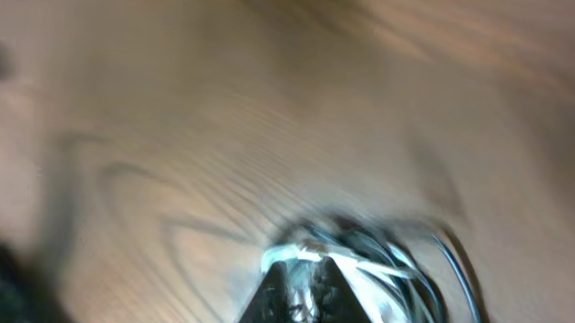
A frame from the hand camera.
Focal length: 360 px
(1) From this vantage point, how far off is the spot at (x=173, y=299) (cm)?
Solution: 32.4 cm.
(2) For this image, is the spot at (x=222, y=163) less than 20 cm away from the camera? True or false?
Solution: False.
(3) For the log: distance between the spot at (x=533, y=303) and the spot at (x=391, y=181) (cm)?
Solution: 10.8 cm.
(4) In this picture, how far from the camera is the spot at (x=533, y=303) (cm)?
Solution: 20.1 cm.
